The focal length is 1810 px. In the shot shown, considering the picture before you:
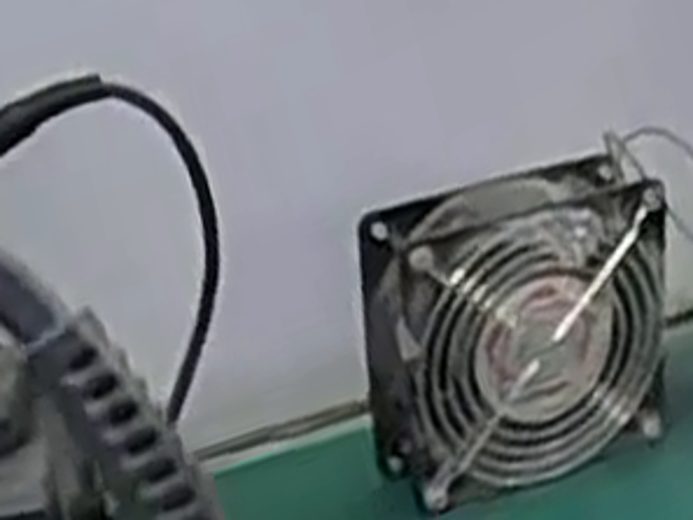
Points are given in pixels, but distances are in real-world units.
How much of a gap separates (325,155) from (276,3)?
3.51 inches

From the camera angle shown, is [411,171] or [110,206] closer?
[110,206]

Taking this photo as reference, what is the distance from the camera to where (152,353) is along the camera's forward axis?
699mm

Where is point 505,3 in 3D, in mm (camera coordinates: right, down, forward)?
(67, -108, 771)

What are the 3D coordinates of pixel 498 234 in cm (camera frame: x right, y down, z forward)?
(5.9, -1.0, 70.4)

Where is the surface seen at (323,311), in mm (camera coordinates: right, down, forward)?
(-10, 23, 803)

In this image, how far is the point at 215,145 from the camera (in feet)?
2.36

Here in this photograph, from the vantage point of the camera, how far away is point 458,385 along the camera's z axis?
705 mm

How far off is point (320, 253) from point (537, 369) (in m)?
0.12

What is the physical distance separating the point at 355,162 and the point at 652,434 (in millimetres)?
171

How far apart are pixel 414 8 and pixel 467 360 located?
146 millimetres

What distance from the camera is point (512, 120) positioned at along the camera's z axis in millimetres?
811

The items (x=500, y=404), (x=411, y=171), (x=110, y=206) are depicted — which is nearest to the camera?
(x=110, y=206)

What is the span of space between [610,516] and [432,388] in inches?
3.52

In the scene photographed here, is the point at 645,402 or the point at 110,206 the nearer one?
the point at 110,206

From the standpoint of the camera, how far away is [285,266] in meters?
0.78

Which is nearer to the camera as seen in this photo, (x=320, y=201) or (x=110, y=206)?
(x=110, y=206)

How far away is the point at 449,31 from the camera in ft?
2.50

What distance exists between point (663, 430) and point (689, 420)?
21 millimetres

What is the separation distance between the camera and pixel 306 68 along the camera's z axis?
71.8 cm

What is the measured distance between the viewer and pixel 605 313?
72.9cm

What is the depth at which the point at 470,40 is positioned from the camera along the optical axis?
2.528ft

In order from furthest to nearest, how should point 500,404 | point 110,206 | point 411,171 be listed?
point 411,171, point 500,404, point 110,206
